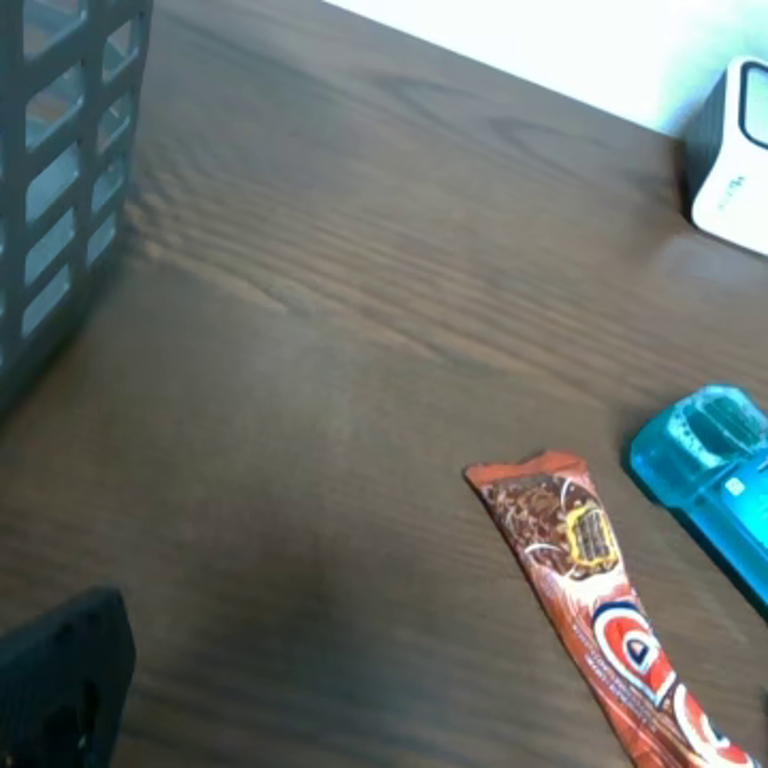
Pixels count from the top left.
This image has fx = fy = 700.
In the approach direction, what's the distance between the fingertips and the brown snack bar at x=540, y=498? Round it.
15 cm

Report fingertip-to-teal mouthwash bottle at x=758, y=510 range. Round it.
23 cm

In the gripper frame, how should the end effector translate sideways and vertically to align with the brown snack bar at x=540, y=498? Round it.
3 cm to the right, 8 cm down

